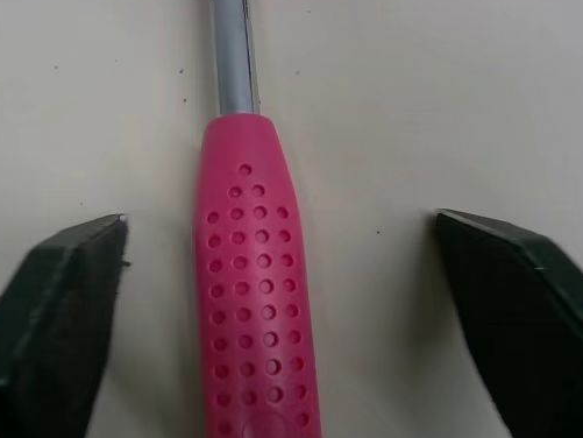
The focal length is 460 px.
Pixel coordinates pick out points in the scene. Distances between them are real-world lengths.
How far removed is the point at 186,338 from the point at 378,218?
0.05 meters

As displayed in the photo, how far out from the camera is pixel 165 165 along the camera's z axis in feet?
0.34

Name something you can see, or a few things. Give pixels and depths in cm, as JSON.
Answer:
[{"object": "hammer", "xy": [255, 323], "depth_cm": 8.2}]

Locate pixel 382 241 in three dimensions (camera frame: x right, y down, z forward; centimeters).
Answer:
(1.9, 0.5, 10.0)

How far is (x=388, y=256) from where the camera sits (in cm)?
9.9

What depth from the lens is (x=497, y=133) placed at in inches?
4.27

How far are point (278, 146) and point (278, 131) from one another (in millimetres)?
11

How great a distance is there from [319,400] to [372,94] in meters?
0.07

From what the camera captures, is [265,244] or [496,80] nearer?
[265,244]

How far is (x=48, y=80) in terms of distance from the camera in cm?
11.0

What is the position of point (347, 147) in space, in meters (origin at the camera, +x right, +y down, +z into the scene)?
(0.013, -0.017, 0.105)

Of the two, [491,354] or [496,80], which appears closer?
[491,354]

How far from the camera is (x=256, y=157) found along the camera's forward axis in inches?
3.56

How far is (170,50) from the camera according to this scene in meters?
0.11

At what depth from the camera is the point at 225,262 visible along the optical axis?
0.276 ft

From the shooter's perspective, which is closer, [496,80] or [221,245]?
[221,245]

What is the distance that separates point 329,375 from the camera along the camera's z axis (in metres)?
0.09

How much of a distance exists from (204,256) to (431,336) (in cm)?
4.9
